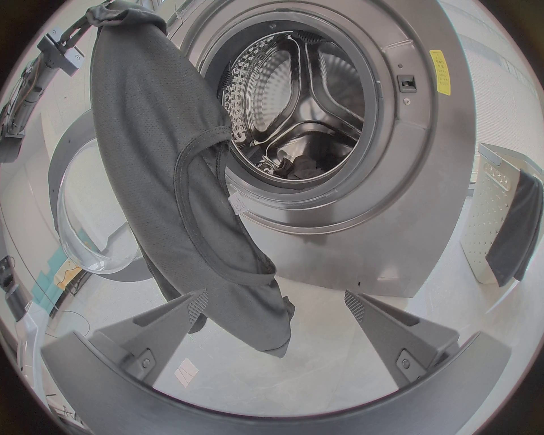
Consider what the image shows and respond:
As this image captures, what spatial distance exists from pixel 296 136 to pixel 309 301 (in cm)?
53.1

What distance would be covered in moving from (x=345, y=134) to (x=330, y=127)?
52 millimetres

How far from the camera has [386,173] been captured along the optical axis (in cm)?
16.5

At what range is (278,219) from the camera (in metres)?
0.321

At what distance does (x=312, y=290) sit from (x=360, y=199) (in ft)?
1.078

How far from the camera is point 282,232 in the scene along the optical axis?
329 millimetres

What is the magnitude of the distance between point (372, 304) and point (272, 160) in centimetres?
56.8

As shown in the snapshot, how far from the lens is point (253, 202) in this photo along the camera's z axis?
32.9cm

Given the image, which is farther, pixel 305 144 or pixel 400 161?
pixel 305 144

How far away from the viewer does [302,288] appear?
43.4 centimetres

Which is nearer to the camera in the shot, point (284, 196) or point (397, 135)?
point (397, 135)

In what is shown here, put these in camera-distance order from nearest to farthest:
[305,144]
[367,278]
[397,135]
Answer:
1. [397,135]
2. [367,278]
3. [305,144]

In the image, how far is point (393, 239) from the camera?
20.6cm

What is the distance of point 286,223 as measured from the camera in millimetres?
317

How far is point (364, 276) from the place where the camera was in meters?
0.292

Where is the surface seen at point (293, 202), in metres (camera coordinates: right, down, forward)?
(0.040, -0.027, 0.273)

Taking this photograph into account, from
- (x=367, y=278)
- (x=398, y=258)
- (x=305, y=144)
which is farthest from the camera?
(x=305, y=144)

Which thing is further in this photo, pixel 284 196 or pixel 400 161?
pixel 284 196

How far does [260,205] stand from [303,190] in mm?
102

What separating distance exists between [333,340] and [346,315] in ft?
0.251

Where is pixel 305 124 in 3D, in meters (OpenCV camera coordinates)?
(0.106, -0.296, 0.417)

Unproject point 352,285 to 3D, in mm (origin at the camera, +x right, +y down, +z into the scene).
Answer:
(206, 175, 330)

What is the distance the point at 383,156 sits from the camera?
0.509 ft
